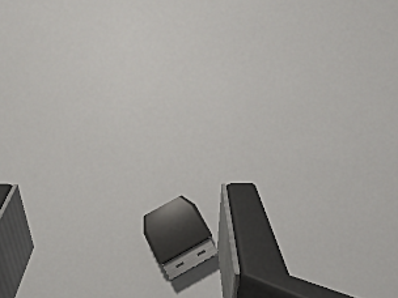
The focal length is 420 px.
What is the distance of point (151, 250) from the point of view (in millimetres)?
172

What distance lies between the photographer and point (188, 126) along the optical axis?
191 mm

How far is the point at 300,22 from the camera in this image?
207 millimetres

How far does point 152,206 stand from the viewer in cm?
17.8

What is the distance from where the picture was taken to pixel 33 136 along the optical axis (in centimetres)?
19.3

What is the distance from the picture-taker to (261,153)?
0.184 metres

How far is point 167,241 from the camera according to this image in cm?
16.4

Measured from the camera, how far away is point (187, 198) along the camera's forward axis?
17.9 cm
